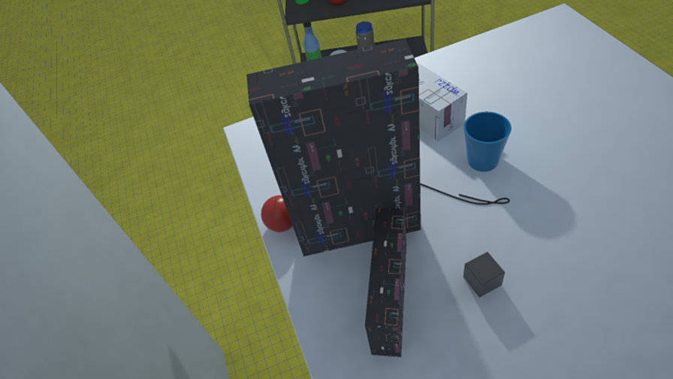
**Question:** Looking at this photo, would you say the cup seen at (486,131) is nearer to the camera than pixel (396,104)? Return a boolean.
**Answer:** false

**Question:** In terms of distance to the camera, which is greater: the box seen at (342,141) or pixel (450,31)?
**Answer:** It's pixel (450,31).

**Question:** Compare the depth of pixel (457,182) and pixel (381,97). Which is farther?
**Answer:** I'd go with pixel (457,182).

